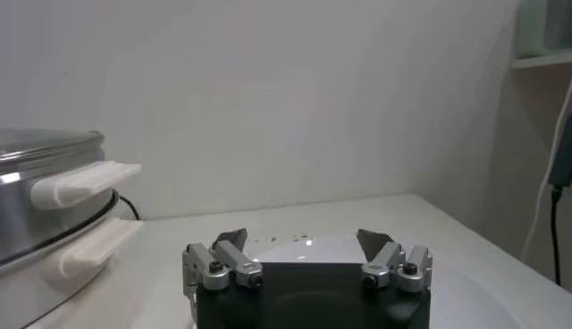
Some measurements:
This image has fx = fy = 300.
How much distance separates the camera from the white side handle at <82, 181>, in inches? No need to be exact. Somewhere near 9 in.
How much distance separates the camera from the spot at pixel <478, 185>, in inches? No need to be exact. Somewhere near 30 in.
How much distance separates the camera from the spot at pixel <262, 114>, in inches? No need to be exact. Somewhere near 24 in.
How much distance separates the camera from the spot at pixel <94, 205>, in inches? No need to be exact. Somewhere near 11 in.
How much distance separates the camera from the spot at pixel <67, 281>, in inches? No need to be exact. Somewhere near 9 in.
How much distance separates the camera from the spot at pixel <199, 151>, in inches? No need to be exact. Somewhere near 25 in.
